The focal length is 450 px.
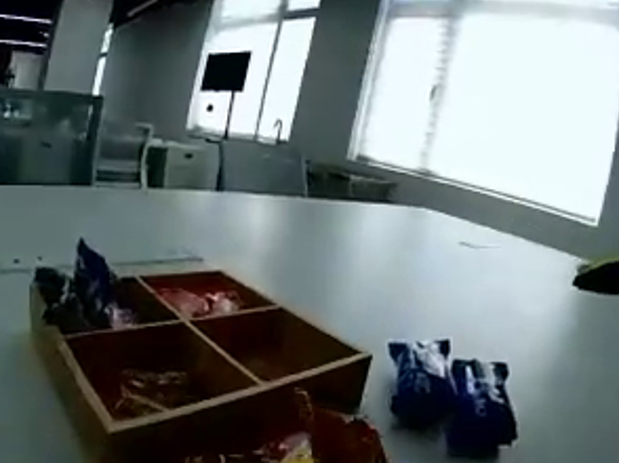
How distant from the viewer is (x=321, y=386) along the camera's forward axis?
284mm

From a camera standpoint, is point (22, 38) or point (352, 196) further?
point (22, 38)

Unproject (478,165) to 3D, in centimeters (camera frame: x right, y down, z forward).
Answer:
(99.3, -40.2, 245.3)

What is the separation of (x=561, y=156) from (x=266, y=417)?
93.07 inches

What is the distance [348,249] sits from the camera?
88.1 cm

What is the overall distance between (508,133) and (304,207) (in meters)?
1.595

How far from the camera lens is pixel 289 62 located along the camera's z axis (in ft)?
11.768

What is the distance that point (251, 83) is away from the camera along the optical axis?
12.899 ft

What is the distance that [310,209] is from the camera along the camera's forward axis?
131.7cm

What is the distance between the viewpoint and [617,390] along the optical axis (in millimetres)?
404

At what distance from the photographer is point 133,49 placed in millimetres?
5516

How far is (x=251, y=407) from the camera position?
0.789ft

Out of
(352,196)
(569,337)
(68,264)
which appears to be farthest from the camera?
(352,196)

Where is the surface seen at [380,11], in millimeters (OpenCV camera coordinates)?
(483, -1589, 2870)

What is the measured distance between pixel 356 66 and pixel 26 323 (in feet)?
9.940

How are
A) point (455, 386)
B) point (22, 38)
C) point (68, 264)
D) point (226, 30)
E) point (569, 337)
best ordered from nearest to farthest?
point (455, 386) < point (68, 264) < point (569, 337) < point (226, 30) < point (22, 38)

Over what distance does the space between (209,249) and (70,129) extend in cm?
88.1

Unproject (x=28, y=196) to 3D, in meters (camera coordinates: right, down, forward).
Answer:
(-0.604, -0.083, 0.807)

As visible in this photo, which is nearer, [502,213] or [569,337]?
[569,337]

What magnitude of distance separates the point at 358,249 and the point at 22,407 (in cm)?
73.6

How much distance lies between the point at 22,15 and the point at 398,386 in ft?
22.247

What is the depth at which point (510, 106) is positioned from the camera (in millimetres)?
2293

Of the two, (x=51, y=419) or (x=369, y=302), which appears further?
(x=369, y=302)
